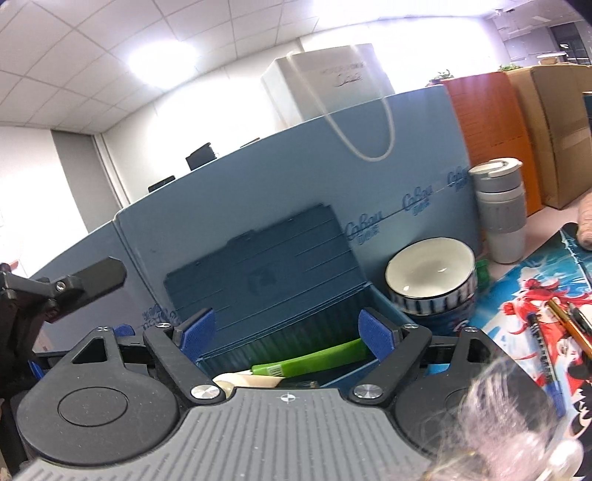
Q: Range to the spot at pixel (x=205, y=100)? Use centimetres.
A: 334.9
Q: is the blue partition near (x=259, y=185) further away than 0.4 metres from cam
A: Nope.
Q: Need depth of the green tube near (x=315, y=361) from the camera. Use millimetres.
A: 279
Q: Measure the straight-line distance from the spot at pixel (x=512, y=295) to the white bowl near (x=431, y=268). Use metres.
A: 0.130
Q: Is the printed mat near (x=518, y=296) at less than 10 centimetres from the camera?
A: Nope.
